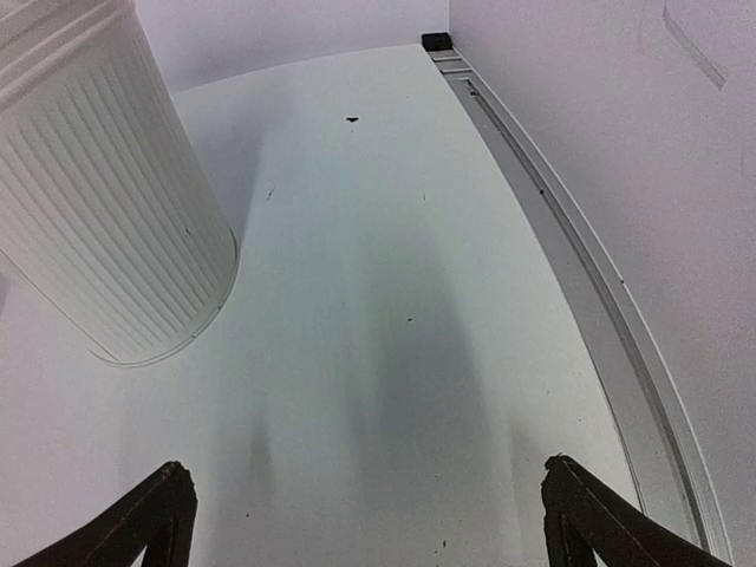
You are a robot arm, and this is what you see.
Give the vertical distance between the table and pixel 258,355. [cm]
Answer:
0.0cm
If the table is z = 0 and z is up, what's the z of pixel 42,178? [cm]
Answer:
10.4cm
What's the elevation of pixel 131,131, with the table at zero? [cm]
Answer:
9.7cm
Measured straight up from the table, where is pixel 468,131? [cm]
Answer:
0.0cm
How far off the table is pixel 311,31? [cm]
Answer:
2.0cm
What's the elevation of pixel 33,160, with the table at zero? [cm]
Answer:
11.1cm
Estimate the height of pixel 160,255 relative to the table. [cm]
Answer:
4.9cm
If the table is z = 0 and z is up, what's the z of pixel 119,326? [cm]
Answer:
3.1cm
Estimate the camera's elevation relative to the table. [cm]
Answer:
15.2cm
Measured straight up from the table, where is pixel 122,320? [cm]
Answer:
3.3cm
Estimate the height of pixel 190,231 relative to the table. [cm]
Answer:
4.5cm
